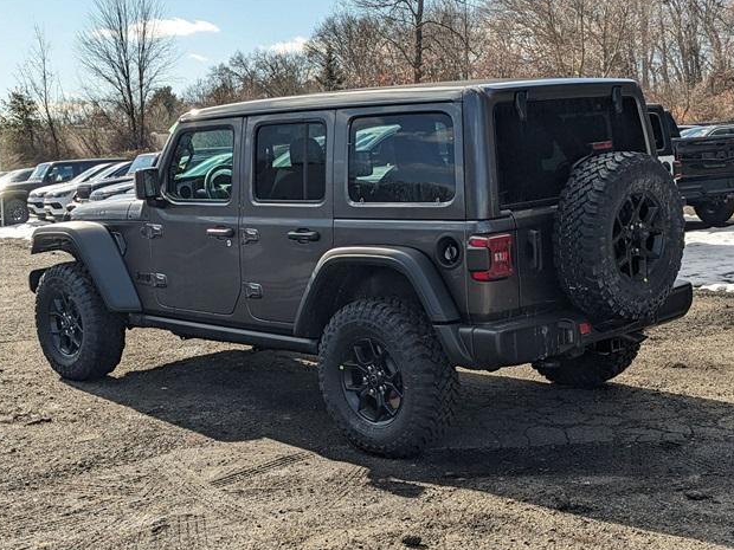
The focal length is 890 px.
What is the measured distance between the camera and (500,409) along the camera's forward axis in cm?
556

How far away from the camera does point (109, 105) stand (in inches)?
1810

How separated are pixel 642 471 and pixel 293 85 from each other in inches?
1889

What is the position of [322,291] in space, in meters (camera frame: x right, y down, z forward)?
(-0.25, 0.09, 4.95)

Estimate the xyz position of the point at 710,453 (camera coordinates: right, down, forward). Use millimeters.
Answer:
(1775, 923, 4586)

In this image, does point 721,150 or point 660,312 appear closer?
point 660,312

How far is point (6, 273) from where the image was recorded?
1341 centimetres

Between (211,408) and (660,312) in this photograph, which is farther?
(211,408)

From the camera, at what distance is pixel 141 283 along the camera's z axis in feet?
20.3

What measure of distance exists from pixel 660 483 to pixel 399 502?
124 cm

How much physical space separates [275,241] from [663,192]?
2167 mm

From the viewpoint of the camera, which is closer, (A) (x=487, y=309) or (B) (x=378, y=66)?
(A) (x=487, y=309)

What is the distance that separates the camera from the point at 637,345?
18.4 feet

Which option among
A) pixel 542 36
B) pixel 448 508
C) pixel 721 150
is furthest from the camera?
pixel 542 36

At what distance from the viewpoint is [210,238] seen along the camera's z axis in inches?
221

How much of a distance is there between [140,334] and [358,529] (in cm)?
506

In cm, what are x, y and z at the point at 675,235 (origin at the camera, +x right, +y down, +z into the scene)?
(163, -21, 469)

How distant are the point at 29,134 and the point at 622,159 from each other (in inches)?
1863

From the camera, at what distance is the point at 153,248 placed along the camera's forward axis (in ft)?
19.8

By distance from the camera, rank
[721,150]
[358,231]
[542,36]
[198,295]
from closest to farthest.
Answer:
[358,231]
[198,295]
[721,150]
[542,36]

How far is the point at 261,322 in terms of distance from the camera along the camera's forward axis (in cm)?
540

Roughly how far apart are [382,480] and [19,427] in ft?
8.29

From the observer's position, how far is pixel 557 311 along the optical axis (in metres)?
4.57
